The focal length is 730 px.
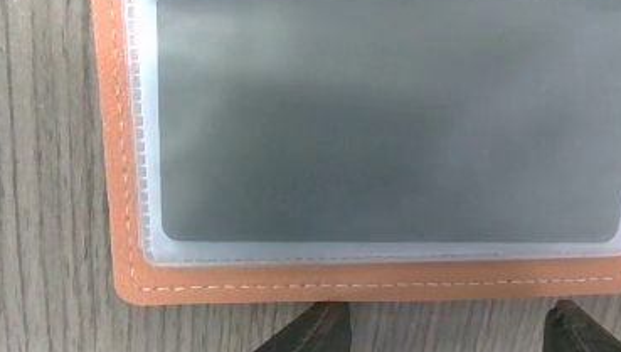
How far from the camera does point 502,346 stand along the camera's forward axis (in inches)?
6.25

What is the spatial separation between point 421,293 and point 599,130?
0.046 m

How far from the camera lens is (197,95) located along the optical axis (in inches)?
4.82

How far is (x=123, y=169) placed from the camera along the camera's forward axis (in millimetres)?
127

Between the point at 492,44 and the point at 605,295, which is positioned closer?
the point at 492,44

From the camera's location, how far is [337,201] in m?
0.130

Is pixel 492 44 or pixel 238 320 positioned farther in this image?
pixel 238 320

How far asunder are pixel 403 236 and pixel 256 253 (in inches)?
1.04

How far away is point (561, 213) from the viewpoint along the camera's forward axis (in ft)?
0.444

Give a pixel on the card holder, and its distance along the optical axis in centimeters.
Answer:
(382, 282), 13.8 centimeters

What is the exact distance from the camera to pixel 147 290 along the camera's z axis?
0.136m

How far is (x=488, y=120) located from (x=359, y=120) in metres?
0.023

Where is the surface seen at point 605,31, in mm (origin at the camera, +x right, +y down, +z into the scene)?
(52, -26, 123)

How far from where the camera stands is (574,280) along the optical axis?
0.470ft

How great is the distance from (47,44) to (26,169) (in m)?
0.022

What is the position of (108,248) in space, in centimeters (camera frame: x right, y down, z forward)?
(-3.6, 1.3, 14.1)

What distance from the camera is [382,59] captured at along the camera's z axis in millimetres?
122
